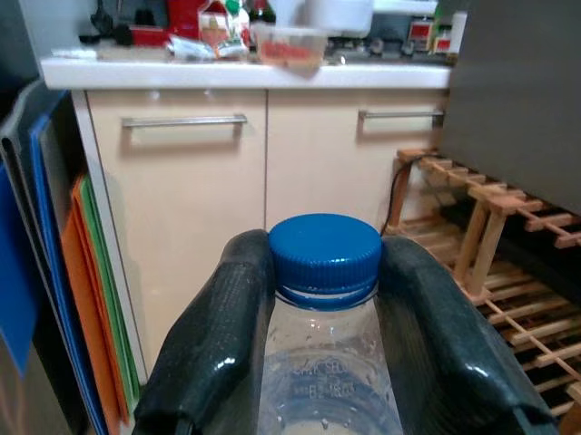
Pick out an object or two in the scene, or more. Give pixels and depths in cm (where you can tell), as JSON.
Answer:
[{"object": "bottle", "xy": [327, 362]}, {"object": "bright blue cap", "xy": [325, 257], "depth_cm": 8.1}]

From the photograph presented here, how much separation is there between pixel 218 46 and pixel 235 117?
11.9 cm

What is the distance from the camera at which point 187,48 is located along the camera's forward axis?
0.580m

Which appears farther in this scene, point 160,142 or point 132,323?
point 132,323

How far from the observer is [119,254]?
2.318ft

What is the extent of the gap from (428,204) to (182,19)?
0.738m

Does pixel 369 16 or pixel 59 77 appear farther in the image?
pixel 369 16

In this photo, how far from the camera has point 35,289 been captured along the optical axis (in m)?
0.606

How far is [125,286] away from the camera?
747 mm

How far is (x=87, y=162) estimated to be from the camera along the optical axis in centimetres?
63.9

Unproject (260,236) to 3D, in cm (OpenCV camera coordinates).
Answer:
(-0.8, 0.4, 9.2)

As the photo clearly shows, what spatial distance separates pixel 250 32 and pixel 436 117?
428 mm

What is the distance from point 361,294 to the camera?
84 millimetres

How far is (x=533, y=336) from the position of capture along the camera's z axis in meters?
0.575

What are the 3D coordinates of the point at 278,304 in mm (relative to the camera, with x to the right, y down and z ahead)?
(-4, 21, 88)

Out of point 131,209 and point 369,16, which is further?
point 369,16

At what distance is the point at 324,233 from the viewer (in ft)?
0.306

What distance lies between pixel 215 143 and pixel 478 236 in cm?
49.1
